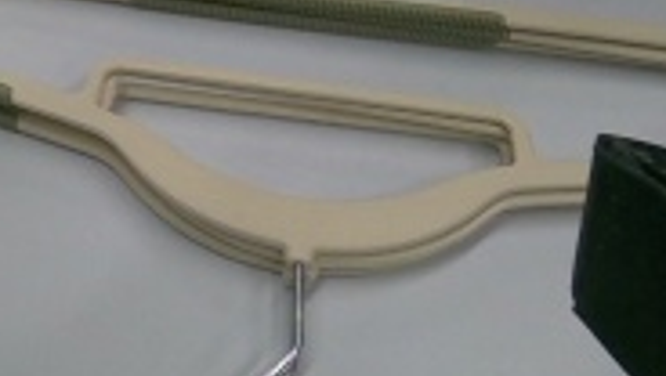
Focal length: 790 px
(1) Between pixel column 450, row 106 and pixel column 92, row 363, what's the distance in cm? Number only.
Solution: 15.8
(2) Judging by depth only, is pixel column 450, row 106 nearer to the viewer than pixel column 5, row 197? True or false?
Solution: False
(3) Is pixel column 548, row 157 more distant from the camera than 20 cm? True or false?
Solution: True
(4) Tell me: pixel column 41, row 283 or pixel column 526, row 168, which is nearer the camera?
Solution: pixel column 41, row 283
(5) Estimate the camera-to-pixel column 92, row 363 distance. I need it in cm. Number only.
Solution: 21.9
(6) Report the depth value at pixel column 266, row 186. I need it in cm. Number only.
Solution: 26.9
